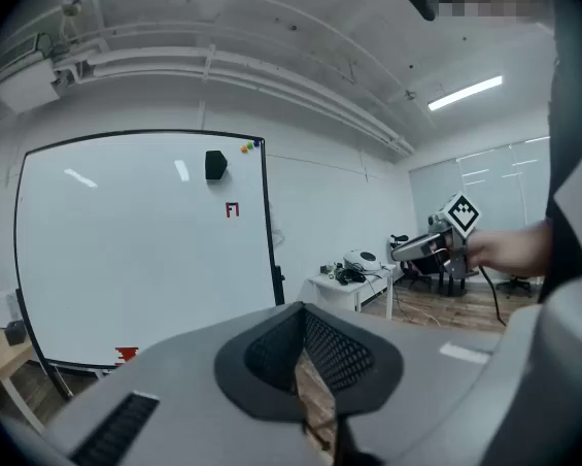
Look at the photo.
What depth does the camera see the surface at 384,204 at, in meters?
Approximately 2.62 m.
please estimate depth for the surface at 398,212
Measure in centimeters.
Approximately 285 cm.
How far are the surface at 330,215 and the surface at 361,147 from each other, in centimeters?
Approximately 159 cm.
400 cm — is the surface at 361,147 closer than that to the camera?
Yes.
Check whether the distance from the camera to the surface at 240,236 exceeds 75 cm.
No.
